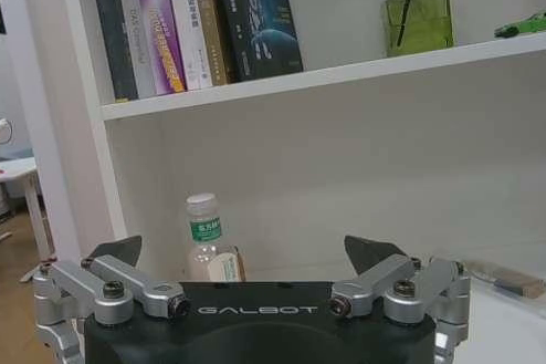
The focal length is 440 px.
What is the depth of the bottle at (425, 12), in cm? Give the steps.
True size: about 9.2 cm
Opposite edges: (386, 16), (449, 10)
Apparent size = sqrt((449 - 386)^2 + (16 - 10)^2) = 63 px
Distance = focal length * true size / apparent size = 440 * 9.2 / 63 = 64.3 cm
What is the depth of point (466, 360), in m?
0.486
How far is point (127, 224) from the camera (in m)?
0.576
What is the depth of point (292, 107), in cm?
75.2
